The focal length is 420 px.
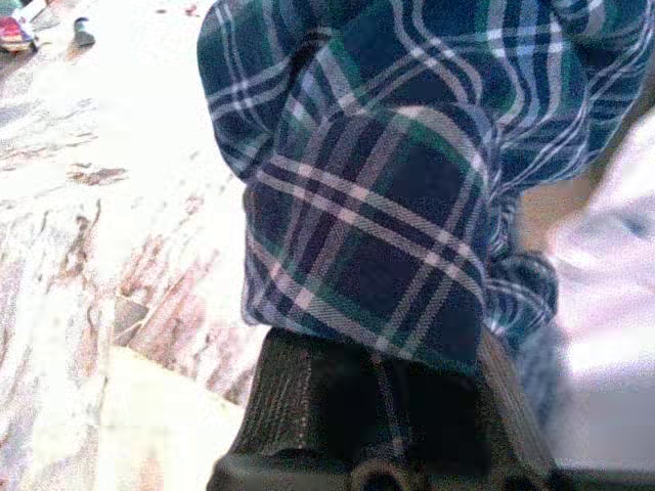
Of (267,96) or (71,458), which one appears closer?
(267,96)

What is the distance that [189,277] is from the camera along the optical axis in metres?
0.980

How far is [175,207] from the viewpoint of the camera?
1.116 m

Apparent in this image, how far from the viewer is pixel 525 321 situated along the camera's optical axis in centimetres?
10.4

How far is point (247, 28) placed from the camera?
7.3 centimetres

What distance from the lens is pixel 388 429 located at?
2.19 inches

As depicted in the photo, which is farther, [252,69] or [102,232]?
[102,232]

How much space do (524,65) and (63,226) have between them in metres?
1.264

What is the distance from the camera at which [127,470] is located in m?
0.751

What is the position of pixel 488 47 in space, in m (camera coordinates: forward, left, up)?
(0.072, -0.028, 0.033)

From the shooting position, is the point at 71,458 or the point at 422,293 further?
the point at 71,458

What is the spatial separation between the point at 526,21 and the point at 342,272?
0.188ft

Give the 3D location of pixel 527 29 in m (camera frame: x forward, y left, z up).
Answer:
(0.075, -0.036, 0.038)

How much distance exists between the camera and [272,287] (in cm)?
6.5

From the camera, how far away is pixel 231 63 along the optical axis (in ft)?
0.261

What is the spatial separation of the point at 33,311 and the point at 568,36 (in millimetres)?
1157

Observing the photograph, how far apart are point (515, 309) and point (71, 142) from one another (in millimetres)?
1518

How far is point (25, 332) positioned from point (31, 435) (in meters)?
0.235

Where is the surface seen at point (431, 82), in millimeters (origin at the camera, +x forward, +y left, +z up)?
(69, -17, 26)

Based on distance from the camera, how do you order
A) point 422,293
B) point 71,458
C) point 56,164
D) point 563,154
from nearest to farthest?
1. point 422,293
2. point 563,154
3. point 71,458
4. point 56,164

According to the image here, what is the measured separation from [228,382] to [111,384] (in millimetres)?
243

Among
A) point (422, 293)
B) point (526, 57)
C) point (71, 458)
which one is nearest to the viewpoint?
point (422, 293)

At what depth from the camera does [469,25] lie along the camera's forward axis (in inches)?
2.77
